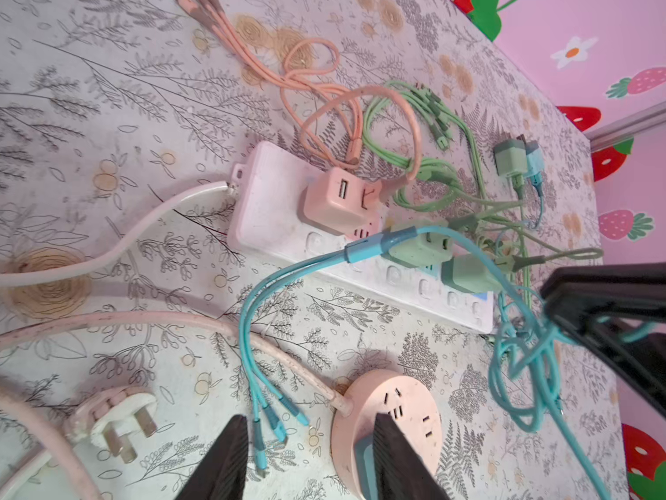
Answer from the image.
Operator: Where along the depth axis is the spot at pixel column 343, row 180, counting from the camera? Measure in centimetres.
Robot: 19.7
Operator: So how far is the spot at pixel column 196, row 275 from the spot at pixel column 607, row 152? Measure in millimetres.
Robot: 953
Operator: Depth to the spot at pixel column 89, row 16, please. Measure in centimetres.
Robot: 19.3
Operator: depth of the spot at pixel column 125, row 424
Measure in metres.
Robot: 0.151
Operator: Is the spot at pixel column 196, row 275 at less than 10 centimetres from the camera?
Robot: No
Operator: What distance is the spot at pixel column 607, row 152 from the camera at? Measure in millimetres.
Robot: 755
